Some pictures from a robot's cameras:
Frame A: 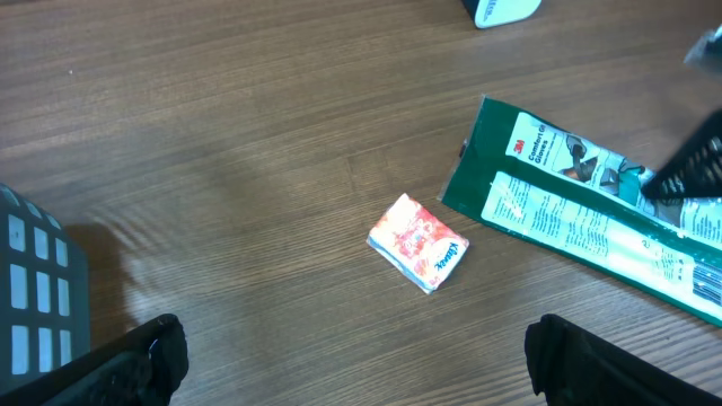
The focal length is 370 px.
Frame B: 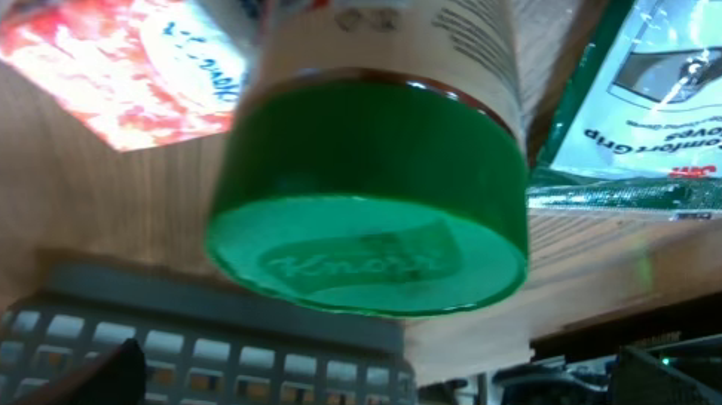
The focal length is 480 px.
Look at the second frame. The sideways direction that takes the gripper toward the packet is left.
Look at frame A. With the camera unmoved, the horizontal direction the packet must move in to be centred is left.
